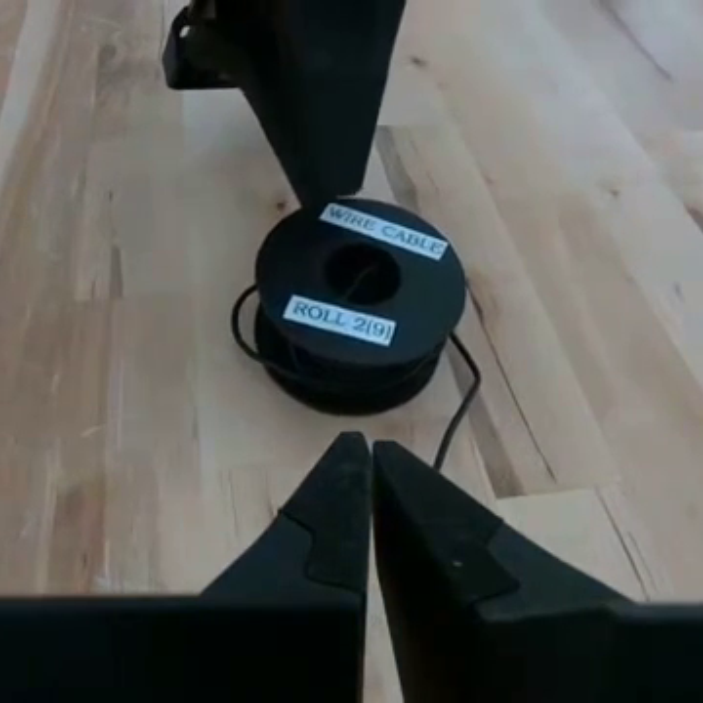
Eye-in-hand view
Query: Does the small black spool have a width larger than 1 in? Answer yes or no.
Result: yes
